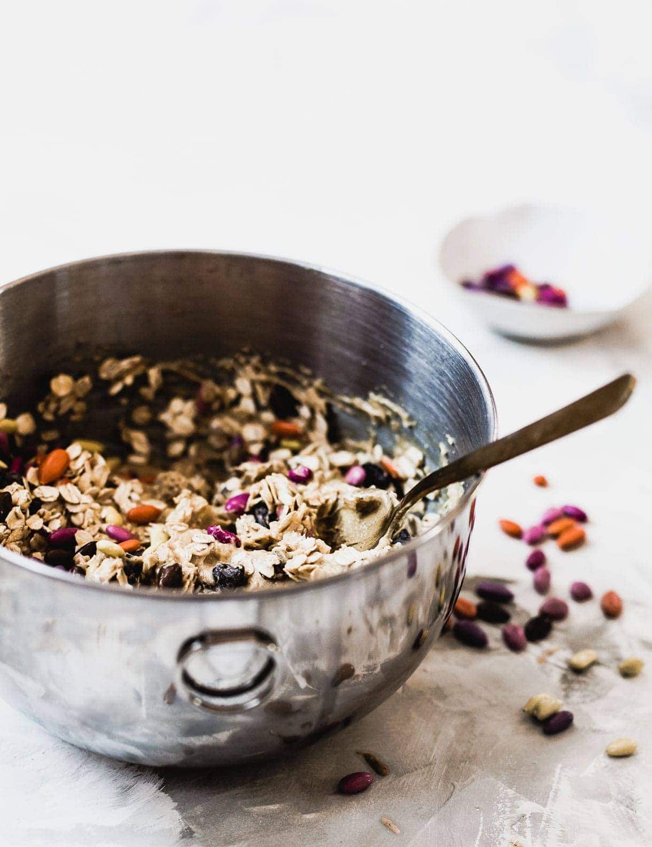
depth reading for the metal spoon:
550 millimetres
